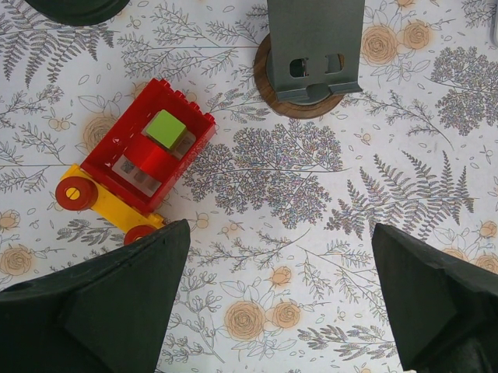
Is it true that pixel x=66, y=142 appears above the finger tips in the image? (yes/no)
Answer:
Yes
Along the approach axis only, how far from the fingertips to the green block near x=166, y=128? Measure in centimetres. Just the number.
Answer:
14
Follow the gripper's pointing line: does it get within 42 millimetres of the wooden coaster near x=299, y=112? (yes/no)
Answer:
No
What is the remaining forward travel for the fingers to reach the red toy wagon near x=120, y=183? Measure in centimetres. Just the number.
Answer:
11
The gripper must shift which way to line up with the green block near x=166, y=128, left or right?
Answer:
left
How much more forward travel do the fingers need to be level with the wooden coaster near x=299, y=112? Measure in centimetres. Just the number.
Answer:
18
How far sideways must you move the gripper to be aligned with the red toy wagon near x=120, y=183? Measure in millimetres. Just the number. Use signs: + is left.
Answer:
140
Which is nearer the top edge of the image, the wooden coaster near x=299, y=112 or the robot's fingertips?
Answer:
The wooden coaster near x=299, y=112
